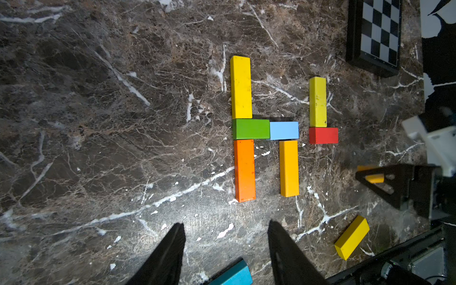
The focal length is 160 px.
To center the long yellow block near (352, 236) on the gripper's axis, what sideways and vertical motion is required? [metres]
It's 0.262 metres to the right and 0.228 metres down.
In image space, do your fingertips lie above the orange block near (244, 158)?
No.
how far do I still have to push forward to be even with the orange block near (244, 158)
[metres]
Around 0.146 metres to go.
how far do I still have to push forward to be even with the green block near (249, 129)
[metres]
Around 0.167 metres to go.
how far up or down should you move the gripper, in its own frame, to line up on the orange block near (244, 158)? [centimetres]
For the arm to point straight at the orange block near (244, 158), its up/down shift in the gripper frame is 5.0 centimetres down.
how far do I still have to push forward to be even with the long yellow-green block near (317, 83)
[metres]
Around 0.252 metres to go.
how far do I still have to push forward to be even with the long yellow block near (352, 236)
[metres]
Around 0.144 metres to go.
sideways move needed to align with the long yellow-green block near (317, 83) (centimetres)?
Approximately 17.7 centimetres to the right.
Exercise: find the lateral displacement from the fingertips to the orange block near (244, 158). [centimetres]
Just about 3.1 centimetres to the right.
